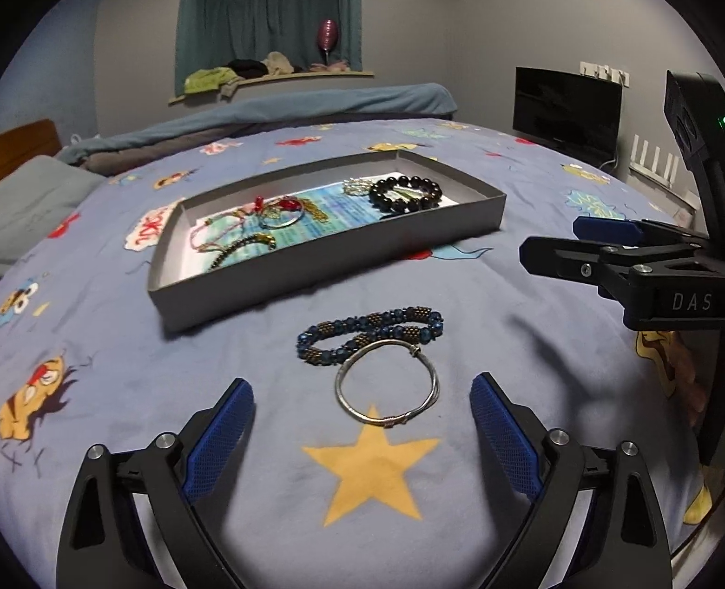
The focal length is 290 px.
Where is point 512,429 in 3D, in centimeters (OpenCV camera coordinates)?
(4.7, 4.2, 7.4)

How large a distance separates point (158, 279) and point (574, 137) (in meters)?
1.743

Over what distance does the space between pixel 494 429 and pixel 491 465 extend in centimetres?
2.1

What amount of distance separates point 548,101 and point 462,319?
1.745 meters

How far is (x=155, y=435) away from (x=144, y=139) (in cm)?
120.7

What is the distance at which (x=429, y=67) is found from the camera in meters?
1.905

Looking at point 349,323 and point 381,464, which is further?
point 349,323

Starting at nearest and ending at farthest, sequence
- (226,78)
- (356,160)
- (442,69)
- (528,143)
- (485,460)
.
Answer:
(485,460)
(356,160)
(528,143)
(226,78)
(442,69)

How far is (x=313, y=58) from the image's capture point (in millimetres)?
2039

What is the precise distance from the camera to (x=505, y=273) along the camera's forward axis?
0.183m

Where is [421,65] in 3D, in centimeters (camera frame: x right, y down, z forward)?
(51.7, -201.5, 188.2)

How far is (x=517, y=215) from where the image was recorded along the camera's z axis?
0.265 metres

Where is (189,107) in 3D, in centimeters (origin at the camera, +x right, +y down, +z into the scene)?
(-129.1, -141.3, 151.3)

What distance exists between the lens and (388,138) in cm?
63.4

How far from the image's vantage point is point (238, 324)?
0.163 m

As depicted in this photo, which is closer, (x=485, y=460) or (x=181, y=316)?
(x=485, y=460)

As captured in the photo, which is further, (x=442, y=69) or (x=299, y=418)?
(x=442, y=69)

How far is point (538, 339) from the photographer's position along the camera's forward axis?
0.441 feet

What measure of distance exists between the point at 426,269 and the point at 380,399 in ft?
0.341

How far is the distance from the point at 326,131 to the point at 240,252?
0.755 m

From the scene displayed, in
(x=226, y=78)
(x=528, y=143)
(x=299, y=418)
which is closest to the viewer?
(x=299, y=418)

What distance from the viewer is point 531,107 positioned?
1204mm

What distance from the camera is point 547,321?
143 mm
